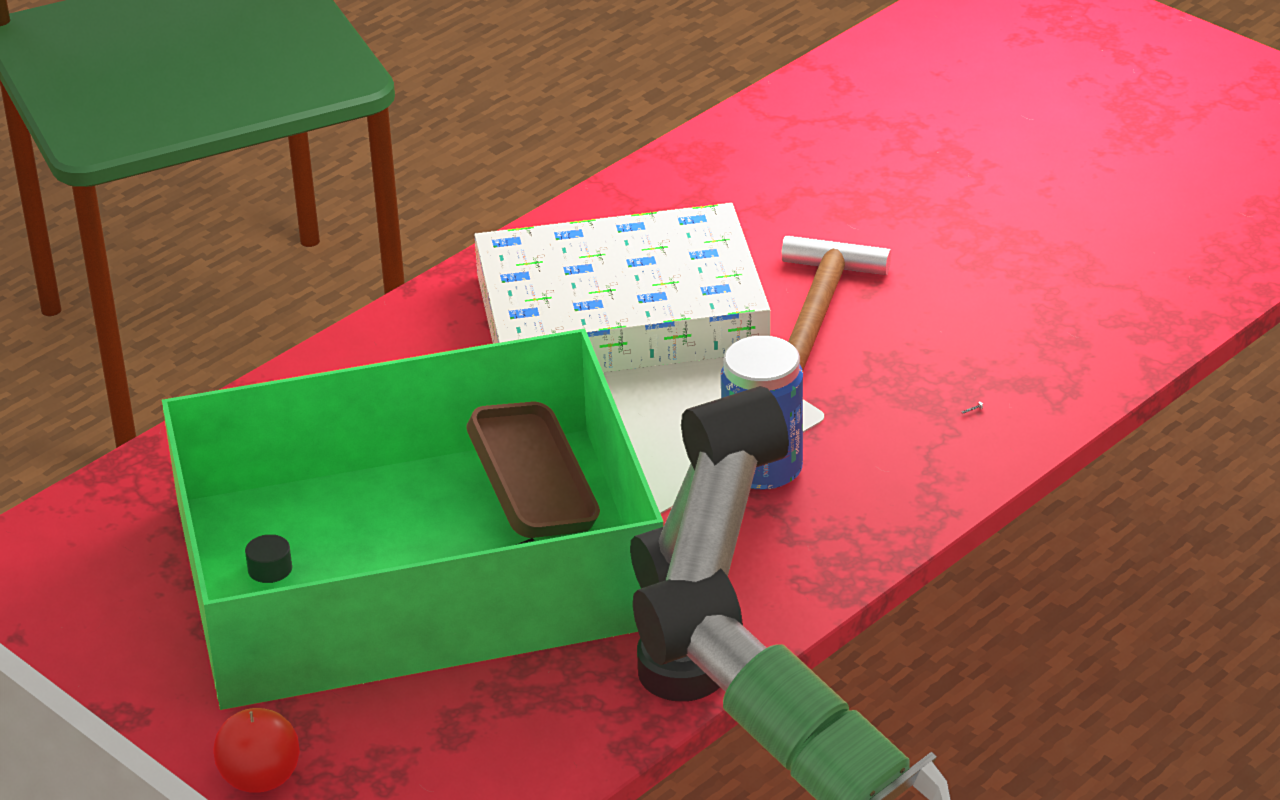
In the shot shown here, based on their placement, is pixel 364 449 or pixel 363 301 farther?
pixel 363 301

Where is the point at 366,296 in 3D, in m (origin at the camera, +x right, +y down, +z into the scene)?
(-0.380, -0.144, 4.247)

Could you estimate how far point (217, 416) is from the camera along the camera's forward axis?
283.0 centimetres

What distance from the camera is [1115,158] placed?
3312 millimetres

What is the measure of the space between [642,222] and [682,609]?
91.1cm

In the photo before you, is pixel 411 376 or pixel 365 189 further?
pixel 365 189

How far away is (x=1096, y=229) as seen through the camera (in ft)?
10.510

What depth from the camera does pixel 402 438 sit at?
289.7 cm

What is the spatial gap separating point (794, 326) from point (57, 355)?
4.796ft

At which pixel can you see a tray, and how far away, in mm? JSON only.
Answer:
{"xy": [532, 469], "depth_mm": 2833}

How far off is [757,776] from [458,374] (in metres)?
0.803

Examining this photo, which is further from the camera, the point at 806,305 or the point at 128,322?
the point at 128,322

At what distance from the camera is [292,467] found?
2.885 metres

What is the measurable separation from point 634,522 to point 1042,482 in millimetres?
401

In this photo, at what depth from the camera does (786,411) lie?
9.230 ft

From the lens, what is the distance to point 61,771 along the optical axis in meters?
2.516

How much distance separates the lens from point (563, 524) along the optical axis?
278.5 centimetres

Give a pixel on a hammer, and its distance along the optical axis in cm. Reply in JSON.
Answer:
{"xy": [826, 280], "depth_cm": 309.6}

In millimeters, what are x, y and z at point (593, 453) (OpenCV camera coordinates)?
(-44, 51, 2915)
